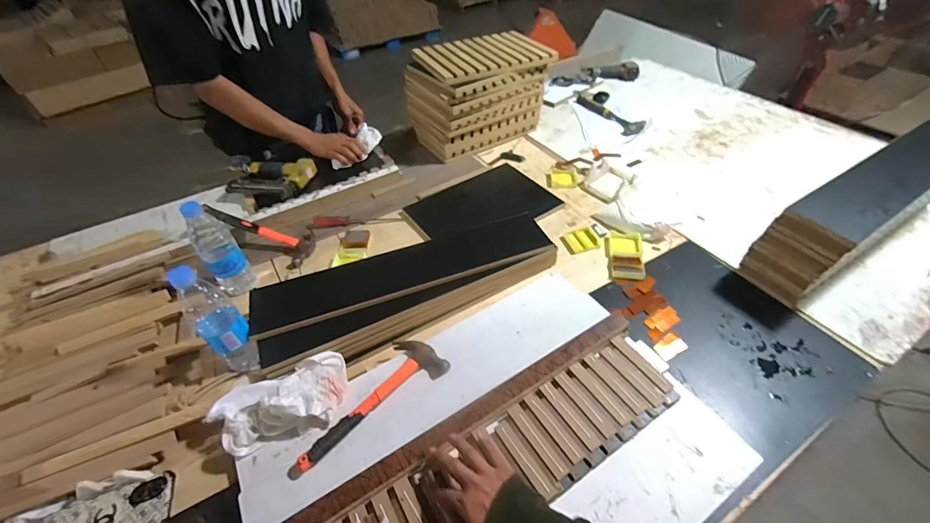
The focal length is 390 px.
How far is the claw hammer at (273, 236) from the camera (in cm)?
88.6
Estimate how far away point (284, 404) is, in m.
0.566
